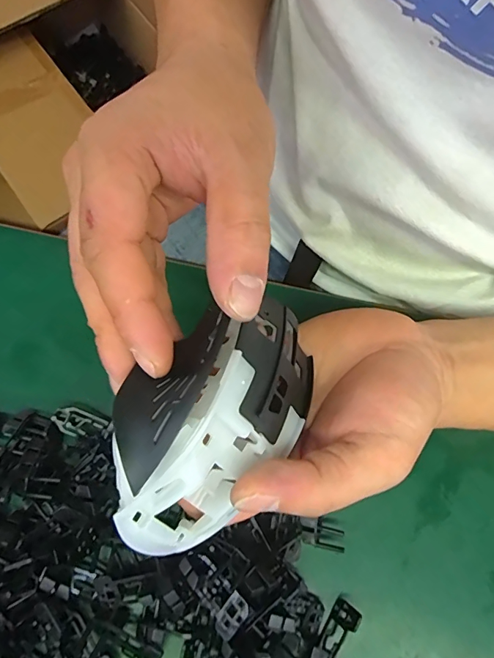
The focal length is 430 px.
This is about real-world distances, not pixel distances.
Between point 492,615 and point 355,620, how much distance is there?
0.294 ft

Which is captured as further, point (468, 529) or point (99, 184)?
point (468, 529)

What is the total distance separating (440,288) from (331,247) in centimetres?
8.1

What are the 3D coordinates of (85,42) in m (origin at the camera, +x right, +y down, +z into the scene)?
(-0.350, -0.621, 0.938)

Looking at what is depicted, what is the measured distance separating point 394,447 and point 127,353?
4.45 inches

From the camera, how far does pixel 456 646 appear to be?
0.804 ft

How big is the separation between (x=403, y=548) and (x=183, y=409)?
7.64 inches

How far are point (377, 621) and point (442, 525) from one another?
0.069 metres

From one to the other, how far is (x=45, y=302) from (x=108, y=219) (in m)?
0.183

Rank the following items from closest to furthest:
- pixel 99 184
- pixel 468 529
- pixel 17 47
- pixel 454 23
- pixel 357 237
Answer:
pixel 99 184, pixel 454 23, pixel 468 529, pixel 357 237, pixel 17 47

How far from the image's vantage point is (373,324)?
232 millimetres

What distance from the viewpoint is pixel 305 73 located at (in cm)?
28.2

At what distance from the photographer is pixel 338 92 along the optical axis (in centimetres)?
26.9

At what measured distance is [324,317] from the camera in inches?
9.63

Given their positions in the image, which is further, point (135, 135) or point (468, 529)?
point (468, 529)

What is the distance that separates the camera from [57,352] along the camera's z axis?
29.6 centimetres

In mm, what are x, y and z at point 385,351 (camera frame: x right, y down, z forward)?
(68, 11, 212)

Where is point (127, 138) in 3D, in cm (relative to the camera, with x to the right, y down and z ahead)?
(-4.4, -7.1, 16.0)

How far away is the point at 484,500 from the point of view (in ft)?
0.898

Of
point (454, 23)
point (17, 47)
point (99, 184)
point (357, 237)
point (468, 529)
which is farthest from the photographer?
point (17, 47)

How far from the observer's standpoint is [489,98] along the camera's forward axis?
0.220 metres

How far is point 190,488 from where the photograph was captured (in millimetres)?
157
